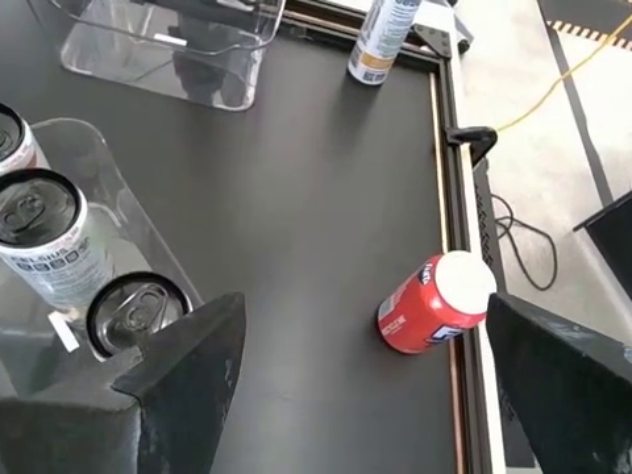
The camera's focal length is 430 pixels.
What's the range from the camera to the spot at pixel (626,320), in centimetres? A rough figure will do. 159
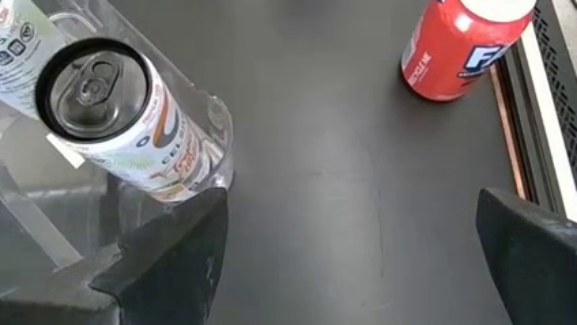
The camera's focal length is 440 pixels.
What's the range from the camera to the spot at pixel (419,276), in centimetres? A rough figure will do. 34
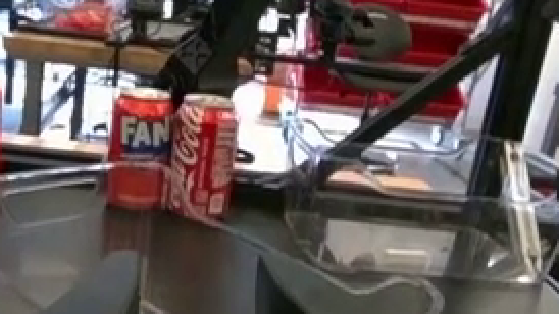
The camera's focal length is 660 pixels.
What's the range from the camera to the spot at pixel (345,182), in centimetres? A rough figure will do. 72
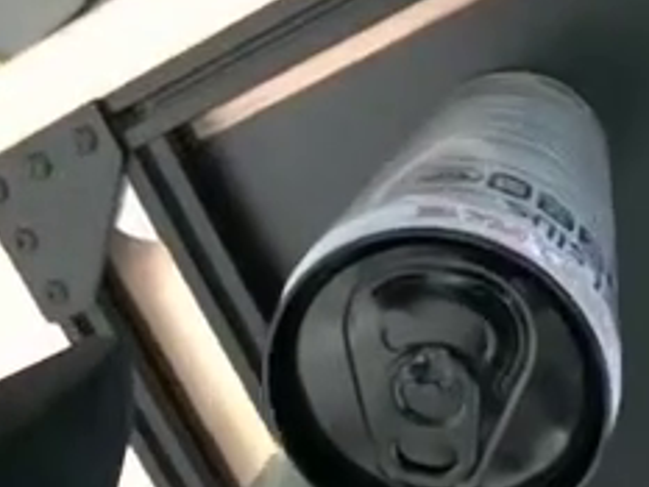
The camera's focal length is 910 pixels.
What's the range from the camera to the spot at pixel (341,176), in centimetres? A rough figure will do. 30
